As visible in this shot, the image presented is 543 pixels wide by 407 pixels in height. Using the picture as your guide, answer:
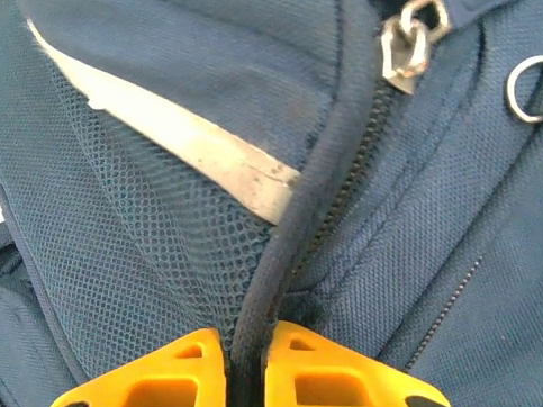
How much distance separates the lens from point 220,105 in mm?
90

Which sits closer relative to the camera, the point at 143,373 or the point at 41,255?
the point at 143,373

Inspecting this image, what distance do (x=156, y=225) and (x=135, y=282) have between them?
2.0 centimetres

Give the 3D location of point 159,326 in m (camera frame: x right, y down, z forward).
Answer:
(-0.028, 0.030, 0.108)

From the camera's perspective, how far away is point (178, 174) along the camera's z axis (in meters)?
0.10

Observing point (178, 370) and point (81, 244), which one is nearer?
point (178, 370)

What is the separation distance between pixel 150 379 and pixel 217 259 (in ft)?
0.09

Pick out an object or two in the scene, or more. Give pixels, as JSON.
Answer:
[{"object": "backpack", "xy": [164, 54]}]

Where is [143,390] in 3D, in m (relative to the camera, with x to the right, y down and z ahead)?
(-0.020, 0.030, 0.069)

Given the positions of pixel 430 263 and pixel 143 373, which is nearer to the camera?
pixel 143 373

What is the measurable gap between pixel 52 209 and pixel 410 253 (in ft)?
0.32

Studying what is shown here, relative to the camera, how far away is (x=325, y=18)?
3.24 inches

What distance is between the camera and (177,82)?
0.09 metres

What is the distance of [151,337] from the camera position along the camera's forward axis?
108 millimetres

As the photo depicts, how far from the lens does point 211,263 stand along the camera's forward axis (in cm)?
9.0

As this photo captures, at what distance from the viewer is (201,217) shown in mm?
92

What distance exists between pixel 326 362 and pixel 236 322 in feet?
0.07

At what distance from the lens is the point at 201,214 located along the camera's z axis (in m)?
0.09
